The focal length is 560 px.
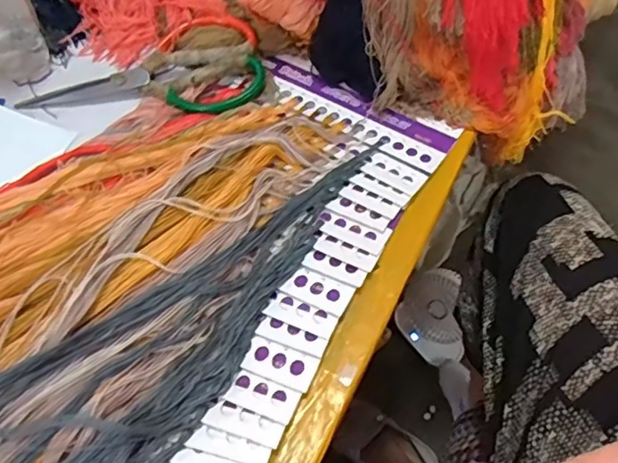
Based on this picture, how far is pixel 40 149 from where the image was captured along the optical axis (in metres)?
0.491

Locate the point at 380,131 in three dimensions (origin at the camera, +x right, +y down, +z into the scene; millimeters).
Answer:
(64, -90, 500)

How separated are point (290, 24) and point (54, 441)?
39.1cm

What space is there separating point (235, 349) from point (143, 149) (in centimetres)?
18.8

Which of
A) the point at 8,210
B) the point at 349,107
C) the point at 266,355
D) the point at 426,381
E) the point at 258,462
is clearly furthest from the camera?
the point at 426,381

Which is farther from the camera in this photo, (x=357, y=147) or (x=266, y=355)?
(x=357, y=147)

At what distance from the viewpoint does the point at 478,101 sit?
1.668ft

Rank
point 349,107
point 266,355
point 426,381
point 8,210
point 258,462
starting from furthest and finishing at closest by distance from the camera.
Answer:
point 426,381 → point 349,107 → point 8,210 → point 266,355 → point 258,462

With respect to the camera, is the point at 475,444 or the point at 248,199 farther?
the point at 475,444

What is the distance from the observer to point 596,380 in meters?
0.433

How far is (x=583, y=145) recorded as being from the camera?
1.204 meters

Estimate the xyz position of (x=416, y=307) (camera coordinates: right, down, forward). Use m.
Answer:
(0.180, 0.128, 0.938)

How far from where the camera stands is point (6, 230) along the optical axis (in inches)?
16.70

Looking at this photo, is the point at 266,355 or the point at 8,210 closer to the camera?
the point at 266,355

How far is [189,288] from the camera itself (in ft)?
1.311

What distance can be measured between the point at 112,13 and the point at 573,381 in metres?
0.546

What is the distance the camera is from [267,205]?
0.451 meters

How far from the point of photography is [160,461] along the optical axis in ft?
1.168

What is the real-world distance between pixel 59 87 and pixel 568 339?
0.507 metres

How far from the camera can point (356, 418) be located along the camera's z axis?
3.153ft

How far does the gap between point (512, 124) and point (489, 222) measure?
0.397 feet

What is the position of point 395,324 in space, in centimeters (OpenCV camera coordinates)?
(15.2, 16.5, 99.2)

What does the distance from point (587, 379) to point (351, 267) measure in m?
0.207
